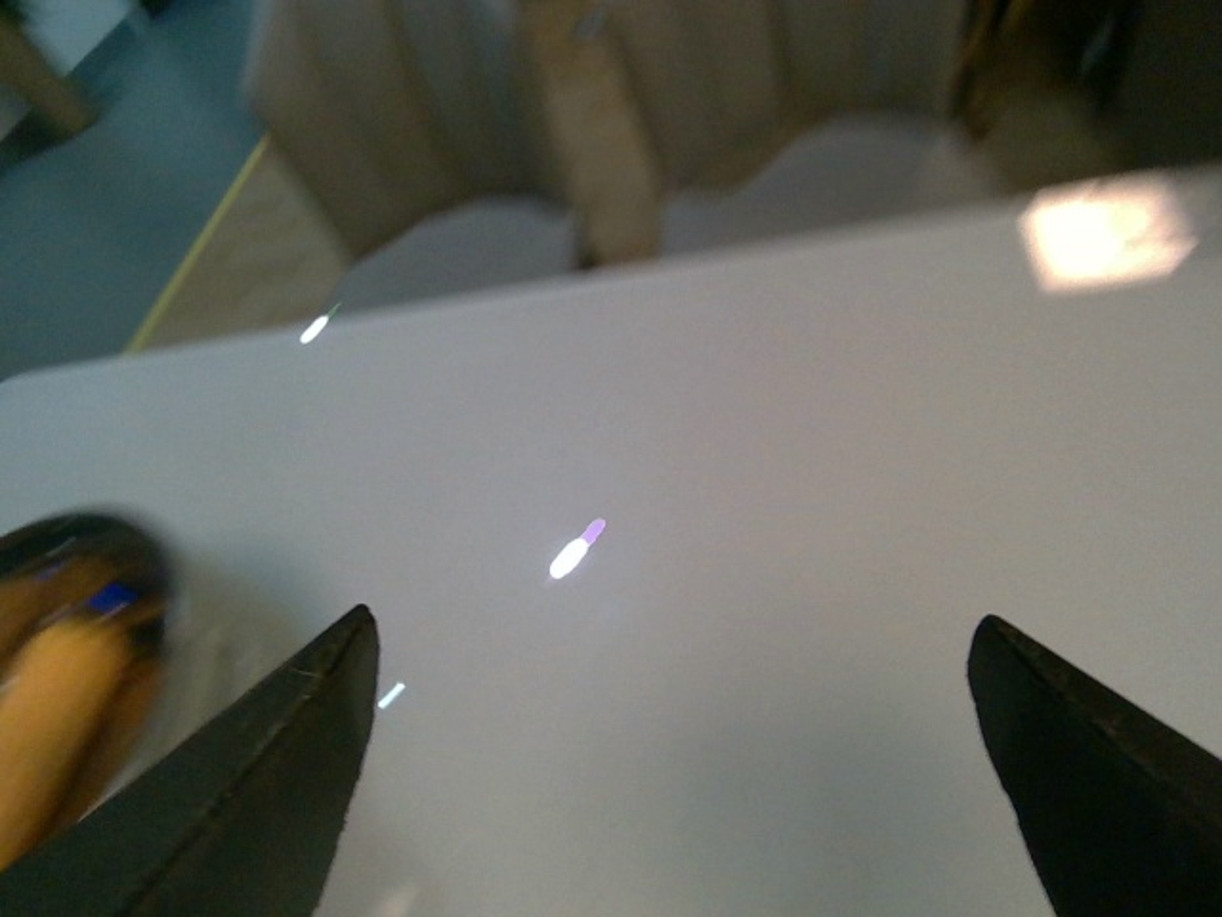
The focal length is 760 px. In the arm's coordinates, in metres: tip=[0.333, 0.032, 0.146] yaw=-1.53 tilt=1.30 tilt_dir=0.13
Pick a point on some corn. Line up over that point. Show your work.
Corn: at (48, 734)
Where the gripper would land: below the picture
Error right in the picture ≈ -0.380 m
Error up in the picture ≈ 0.120 m
Picture right, in the arm's axes = (cos(yaw), sin(yaw)) = (cos(-1.53), sin(-1.53)) = (0.041, -0.999)
Picture up, in the arm's axes = (-sin(yaw), cos(yaw)) = (0.999, 0.041)
Move = error right · picture right + error up · picture up = -0.380 · (0.041, -0.999) + 0.120 · (0.999, 0.041) = (0.104, 0.385) m
Target = tip + move = (0.333, 0.032) + (0.104, 0.385) = (0.437, 0.417) m
Length of the move = √(0.104² + 0.385²) = 0.399 m
Already lined up (within 0.02 m)? 0.399 ≥ 0.02, so no
